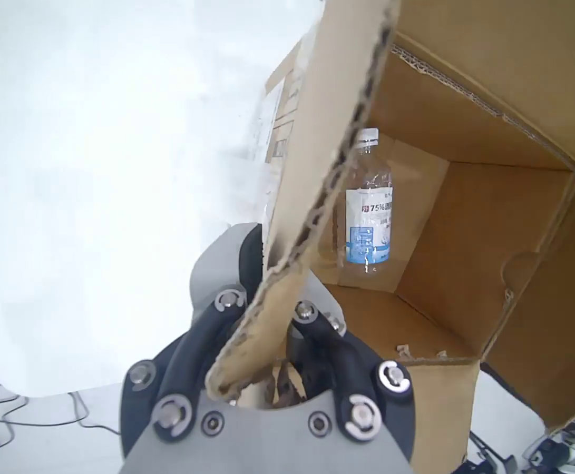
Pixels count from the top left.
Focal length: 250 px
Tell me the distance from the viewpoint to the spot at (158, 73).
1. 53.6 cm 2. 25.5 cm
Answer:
2
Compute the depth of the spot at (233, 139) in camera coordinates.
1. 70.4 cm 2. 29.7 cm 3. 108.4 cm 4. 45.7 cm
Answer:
2
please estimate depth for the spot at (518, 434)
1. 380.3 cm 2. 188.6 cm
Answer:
2
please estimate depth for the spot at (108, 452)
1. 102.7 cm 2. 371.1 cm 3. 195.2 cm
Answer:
1
